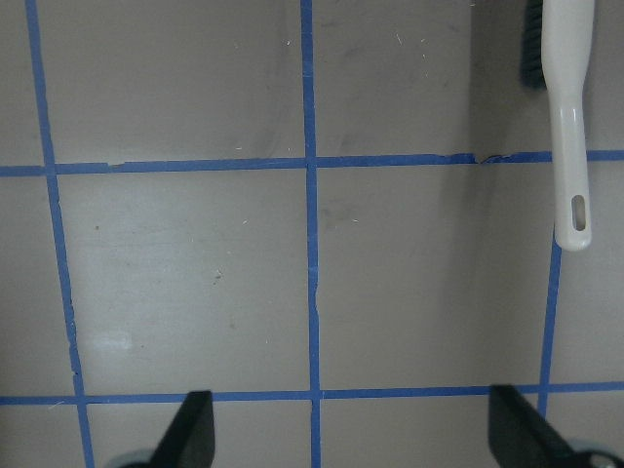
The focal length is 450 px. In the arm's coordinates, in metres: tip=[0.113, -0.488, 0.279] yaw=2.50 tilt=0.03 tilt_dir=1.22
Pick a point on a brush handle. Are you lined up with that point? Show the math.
Brush handle: at (568, 19)
Spot straight below the gripper: (325, 255)
Error right in the picture ≈ 0.190 m
Error up in the picture ≈ 0.195 m
Picture right, in the arm's axes = (cos(yaw), sin(yaw)) = (cos(2.50), sin(2.50)) = (-0.801, 0.598)
Picture up, in the arm's axes = (-sin(yaw), cos(yaw)) = (-0.598, -0.801)
Move = error right × picture right + error up × picture up = 0.190 × (-0.801, 0.598) + 0.195 × (-0.598, -0.801) = (-0.269, -0.043) m
New position = tip + move = (0.113, -0.488) + (-0.269, -0.043) = (-0.156, -0.531) m
Distance to move = √((-0.269)² + (-0.043)²) = 0.272 m
Lined up (within 0.02 m)? 0.272 ≥ 0.02, so no
